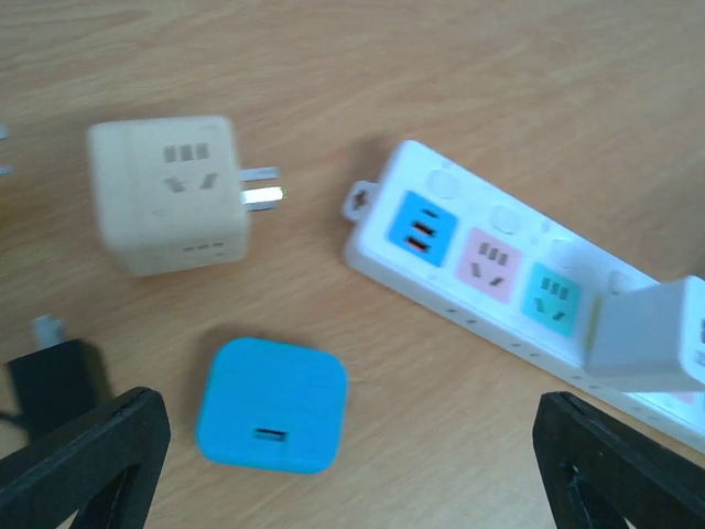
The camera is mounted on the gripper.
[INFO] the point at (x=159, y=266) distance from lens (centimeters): 20
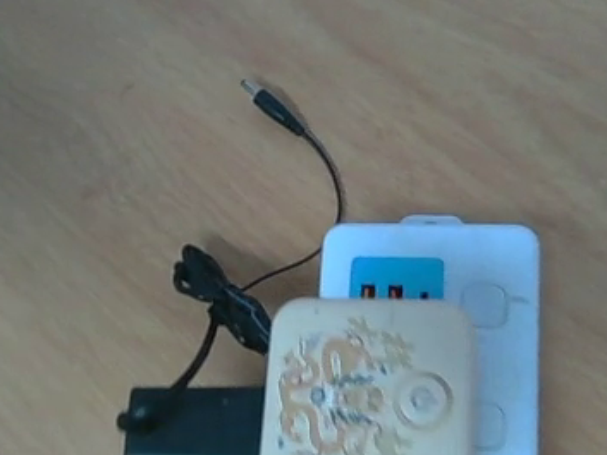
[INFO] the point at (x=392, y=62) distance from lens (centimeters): 31
